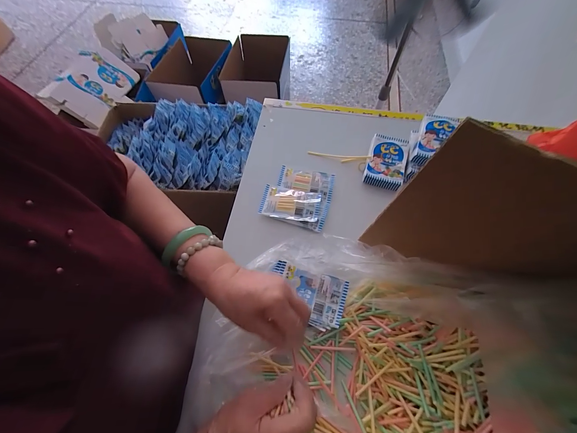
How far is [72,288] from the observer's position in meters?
0.189

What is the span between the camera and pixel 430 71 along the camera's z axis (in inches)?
63.25

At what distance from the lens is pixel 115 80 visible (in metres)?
0.917

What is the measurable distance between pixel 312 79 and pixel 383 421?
177.4 centimetres

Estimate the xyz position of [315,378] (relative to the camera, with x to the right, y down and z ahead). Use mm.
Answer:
(35, 216, 337)

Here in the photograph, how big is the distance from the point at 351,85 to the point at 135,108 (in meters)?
1.356

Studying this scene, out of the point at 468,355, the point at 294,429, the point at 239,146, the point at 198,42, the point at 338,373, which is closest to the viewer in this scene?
the point at 294,429

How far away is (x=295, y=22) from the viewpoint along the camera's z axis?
6.700ft

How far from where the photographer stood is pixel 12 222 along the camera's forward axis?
0.550ft

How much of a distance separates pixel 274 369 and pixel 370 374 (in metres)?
0.127

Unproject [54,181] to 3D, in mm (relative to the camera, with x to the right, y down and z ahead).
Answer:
(-193, -29, 206)

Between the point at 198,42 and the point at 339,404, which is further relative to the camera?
the point at 198,42

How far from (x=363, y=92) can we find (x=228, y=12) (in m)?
1.394

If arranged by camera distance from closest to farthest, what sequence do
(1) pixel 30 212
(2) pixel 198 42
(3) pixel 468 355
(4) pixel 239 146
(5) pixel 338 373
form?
(1) pixel 30 212, (3) pixel 468 355, (5) pixel 338 373, (4) pixel 239 146, (2) pixel 198 42

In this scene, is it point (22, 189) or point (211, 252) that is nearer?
point (22, 189)

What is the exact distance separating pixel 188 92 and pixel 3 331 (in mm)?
919

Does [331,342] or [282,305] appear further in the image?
[331,342]

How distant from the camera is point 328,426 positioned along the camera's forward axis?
0.307 m

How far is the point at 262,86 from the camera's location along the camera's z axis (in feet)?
2.946

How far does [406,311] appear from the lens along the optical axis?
0.326m

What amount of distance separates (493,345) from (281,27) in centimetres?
245.6

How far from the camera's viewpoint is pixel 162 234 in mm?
318

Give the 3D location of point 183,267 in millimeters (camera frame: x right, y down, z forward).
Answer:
(-130, 63, 309)
